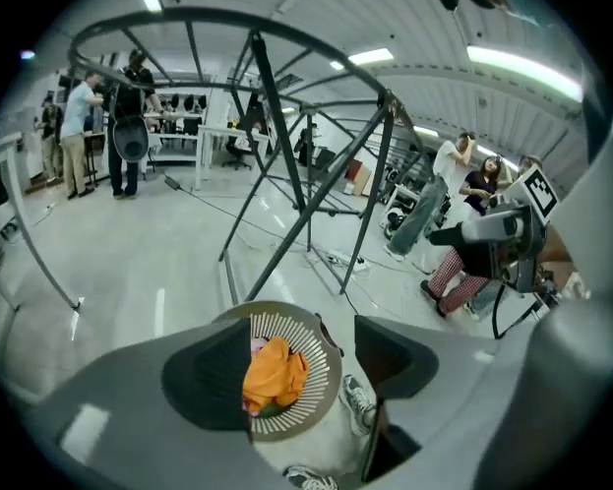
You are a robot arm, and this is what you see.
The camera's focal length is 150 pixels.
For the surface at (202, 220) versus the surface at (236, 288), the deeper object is the surface at (202, 220).
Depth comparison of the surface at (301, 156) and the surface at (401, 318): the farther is the surface at (301, 156).
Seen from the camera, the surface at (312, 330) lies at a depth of 401 mm.
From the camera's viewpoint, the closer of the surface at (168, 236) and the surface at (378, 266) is the surface at (168, 236).
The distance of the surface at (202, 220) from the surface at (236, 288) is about 748 mm.
